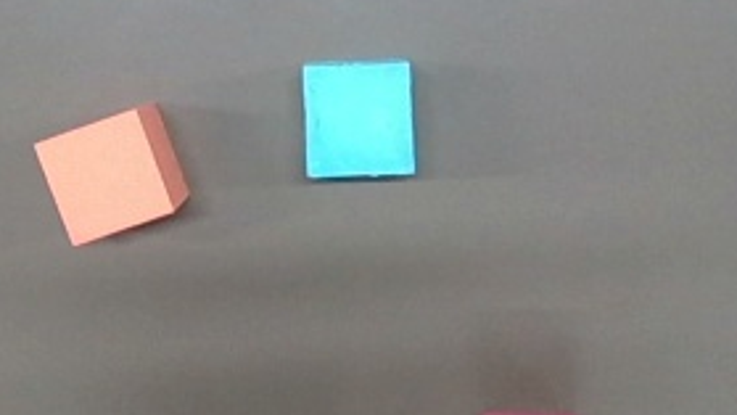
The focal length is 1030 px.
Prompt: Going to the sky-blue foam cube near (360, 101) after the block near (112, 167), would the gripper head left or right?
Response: right

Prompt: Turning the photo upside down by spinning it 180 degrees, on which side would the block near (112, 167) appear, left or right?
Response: right

